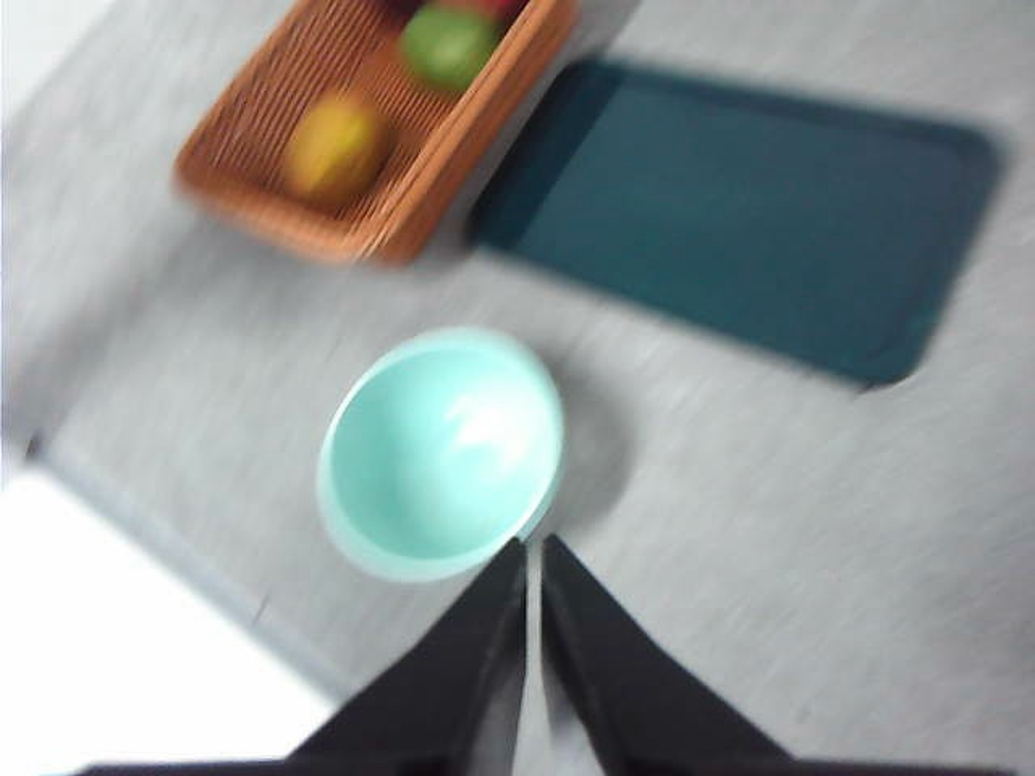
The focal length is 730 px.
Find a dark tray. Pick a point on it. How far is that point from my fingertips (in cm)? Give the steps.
Where the fingertips would meet: at (536, 560), depth ≈ 12.3 cm
Dark tray: at (744, 212), depth ≈ 40.4 cm
Forward = object depth − fingertip depth = 40.4 − 12.3 = 28.1 cm
Right of the fingertips ≈ 11.7 cm
Down from the fingertips ≈ -12.5 cm
Straight-line distance = √(forward² + right² + down²) = √(28.1² + 11.7² + (-12.5)²) = 32.9 cm
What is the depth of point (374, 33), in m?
0.544
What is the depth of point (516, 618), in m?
0.097
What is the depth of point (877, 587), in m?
0.314
